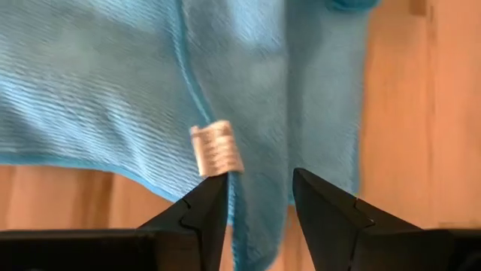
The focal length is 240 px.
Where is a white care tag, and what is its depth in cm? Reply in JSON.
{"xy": [218, 156], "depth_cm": 11.2}
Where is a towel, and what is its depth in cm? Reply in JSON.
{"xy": [107, 60], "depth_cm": 11.8}
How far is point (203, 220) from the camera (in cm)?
6.1
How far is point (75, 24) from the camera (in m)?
0.12
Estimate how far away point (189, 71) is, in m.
0.12
